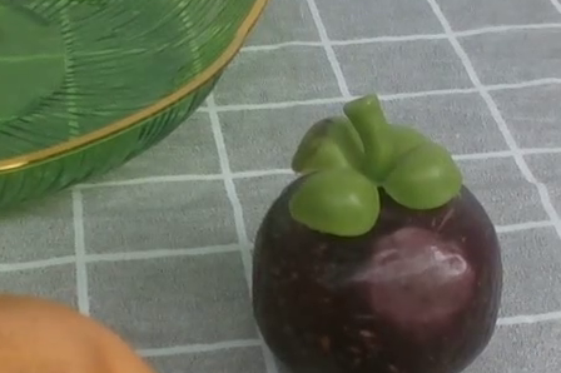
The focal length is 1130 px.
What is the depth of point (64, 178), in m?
0.33
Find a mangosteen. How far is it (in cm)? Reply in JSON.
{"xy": [377, 259], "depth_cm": 24.9}
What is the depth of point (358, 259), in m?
0.25
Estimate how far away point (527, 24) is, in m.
0.43
